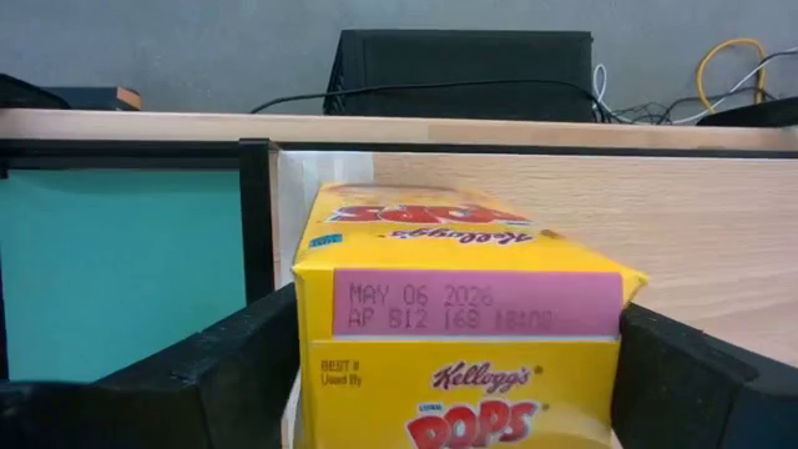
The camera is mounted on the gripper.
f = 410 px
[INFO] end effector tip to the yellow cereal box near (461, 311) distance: 3.0 cm.
